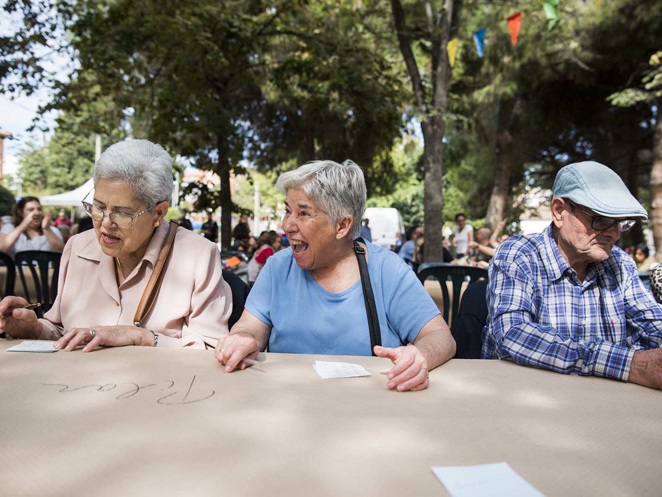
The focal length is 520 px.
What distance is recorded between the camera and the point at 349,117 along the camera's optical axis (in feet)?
35.9

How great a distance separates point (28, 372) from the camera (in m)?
1.51

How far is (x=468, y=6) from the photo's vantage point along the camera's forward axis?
740 centimetres

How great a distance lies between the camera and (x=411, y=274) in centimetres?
214

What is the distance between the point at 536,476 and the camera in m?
1.00

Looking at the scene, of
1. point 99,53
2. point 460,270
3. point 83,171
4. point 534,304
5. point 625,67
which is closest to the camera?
point 534,304

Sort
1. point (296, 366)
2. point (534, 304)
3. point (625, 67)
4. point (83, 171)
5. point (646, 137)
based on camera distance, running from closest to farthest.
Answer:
1. point (296, 366)
2. point (534, 304)
3. point (625, 67)
4. point (646, 137)
5. point (83, 171)

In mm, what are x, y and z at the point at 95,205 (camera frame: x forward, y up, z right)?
(2064, 170, -943)

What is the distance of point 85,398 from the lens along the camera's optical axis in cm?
132

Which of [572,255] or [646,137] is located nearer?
[572,255]

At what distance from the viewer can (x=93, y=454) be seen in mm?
1023

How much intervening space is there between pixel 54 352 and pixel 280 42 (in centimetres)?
1004

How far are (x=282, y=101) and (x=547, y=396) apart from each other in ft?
37.2

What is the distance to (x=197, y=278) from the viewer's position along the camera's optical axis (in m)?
2.19

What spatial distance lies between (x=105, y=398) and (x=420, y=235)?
8397 millimetres

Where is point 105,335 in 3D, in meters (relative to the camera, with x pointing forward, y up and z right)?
(1.81, -0.30, -0.79)

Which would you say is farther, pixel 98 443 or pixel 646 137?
pixel 646 137

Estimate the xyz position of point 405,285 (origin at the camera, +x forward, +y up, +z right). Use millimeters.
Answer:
(2116, -149, 304)

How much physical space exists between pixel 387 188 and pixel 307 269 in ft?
42.9

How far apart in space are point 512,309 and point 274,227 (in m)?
52.4

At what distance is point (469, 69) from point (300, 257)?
37.2 ft

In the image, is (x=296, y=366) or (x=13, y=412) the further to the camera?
(x=296, y=366)

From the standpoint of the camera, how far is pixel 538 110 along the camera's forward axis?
13.7 metres
